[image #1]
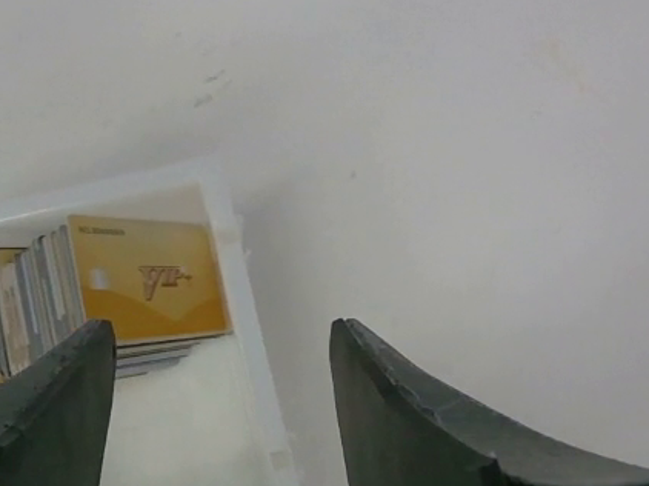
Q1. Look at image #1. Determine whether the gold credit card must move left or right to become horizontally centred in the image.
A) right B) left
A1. A

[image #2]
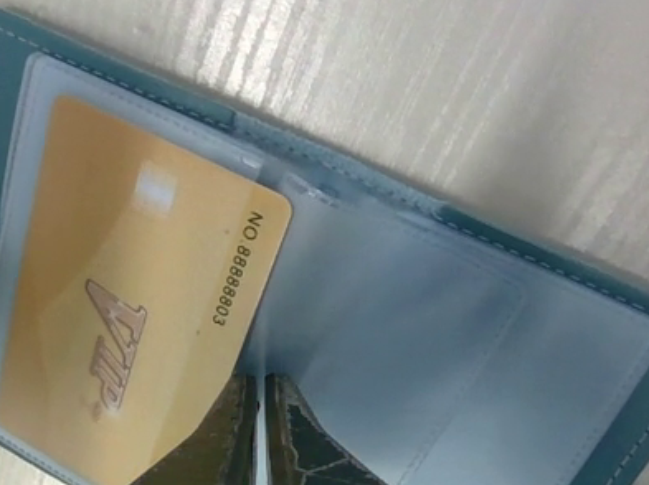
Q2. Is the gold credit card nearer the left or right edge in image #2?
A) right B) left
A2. B

